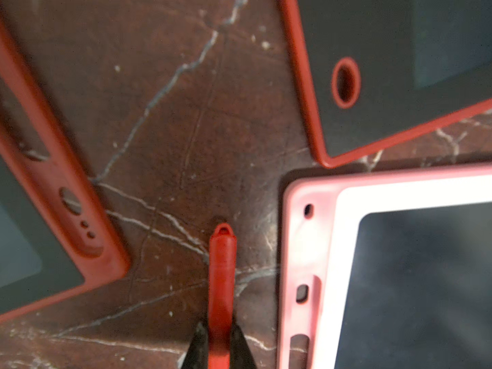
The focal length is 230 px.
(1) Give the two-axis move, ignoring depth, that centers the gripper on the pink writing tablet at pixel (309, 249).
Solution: Right 1.2 in and up 1.6 in.
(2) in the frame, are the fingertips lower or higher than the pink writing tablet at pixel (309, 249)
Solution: Lower.
